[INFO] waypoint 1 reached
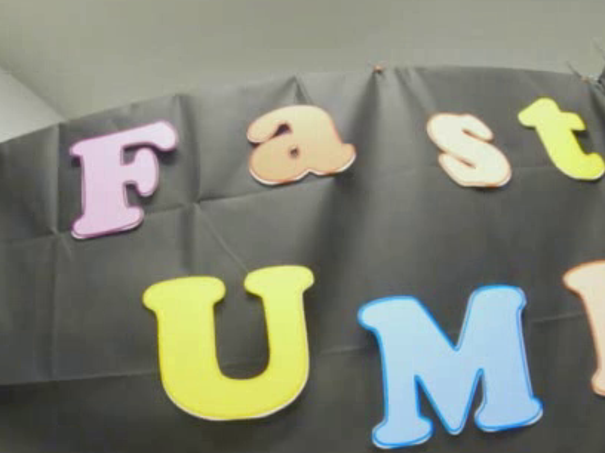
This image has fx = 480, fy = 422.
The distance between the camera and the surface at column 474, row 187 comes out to 1.02 m.
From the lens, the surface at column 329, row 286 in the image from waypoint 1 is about 0.96 m away.
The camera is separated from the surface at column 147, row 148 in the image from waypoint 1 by 1.21 m.
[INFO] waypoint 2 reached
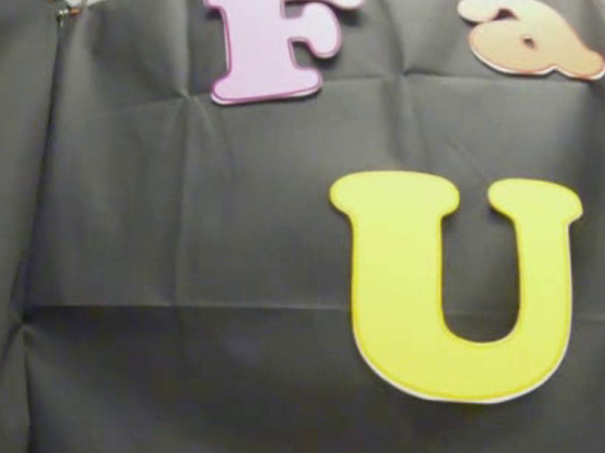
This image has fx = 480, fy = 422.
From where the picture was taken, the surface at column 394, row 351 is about 0.60 m away.
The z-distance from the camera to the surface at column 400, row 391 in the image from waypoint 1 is 0.84 m.
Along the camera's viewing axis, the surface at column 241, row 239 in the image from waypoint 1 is 1.04 m out.
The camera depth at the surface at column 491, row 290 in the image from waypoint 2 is 0.61 m.
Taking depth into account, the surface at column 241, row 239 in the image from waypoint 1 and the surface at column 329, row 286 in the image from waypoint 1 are 0.23 m apart.
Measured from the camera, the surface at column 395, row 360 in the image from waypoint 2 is 0.59 m away.
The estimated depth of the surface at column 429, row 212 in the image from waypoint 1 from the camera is 1.01 m.
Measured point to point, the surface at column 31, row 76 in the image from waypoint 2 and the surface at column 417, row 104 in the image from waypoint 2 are 0.76 m apart.
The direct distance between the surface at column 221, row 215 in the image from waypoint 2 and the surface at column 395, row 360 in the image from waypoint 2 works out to 0.35 m.
